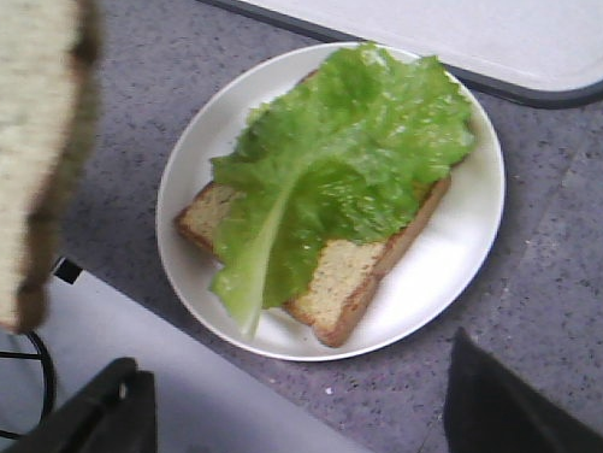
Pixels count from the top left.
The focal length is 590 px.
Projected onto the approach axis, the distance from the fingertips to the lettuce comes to 18 cm.
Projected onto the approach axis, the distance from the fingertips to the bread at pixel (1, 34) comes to 11 cm.
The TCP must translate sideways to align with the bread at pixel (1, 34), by 10 cm to the left.
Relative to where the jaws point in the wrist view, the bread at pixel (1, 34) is 6 cm up.
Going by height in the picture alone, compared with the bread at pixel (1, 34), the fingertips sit lower.
